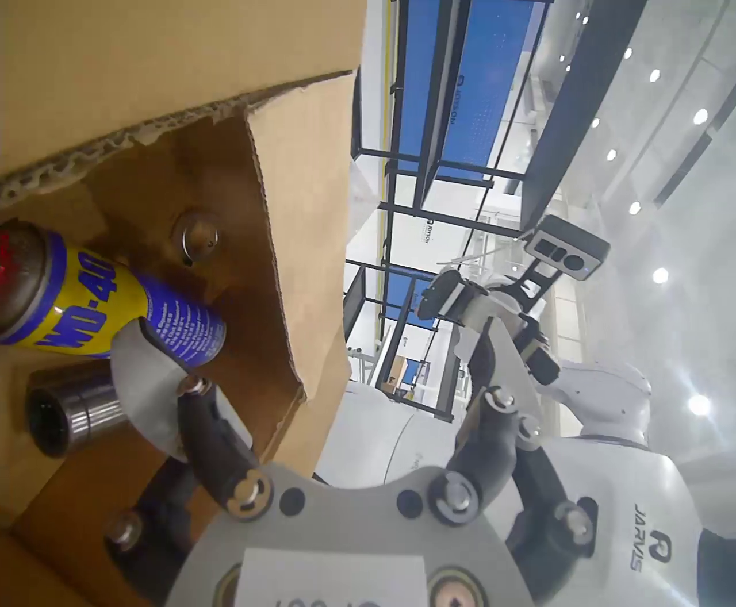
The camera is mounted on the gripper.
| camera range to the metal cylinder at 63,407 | 15.6 cm. |
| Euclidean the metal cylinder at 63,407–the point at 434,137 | 93.6 cm. |
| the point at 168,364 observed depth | 7.9 cm. |
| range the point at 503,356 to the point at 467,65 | 291.4 cm. |
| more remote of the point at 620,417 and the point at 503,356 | The point at 620,417. |
